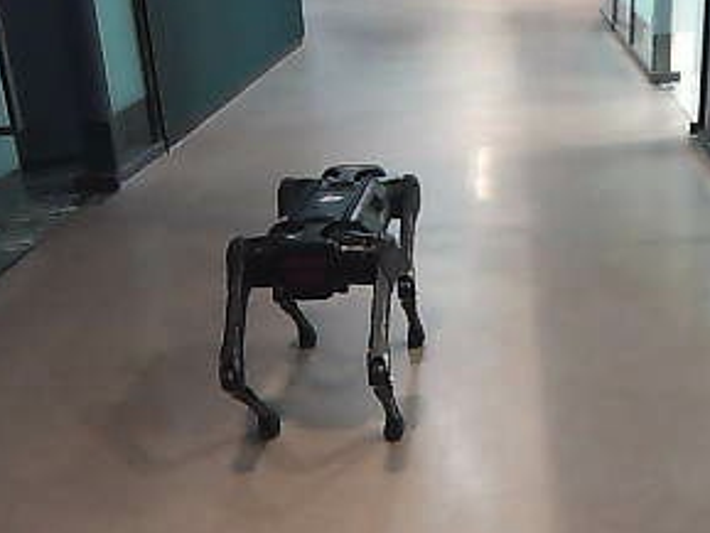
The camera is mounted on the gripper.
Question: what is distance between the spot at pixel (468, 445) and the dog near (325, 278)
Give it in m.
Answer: 0.43

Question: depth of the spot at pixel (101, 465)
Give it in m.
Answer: 2.21

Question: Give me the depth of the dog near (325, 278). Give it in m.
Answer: 2.22

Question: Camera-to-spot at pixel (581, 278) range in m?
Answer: 3.04

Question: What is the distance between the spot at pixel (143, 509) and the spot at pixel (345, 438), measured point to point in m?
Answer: 0.43

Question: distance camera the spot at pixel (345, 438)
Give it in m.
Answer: 2.25

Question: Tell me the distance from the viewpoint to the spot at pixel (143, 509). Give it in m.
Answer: 2.04

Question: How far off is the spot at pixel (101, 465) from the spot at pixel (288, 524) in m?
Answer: 0.47

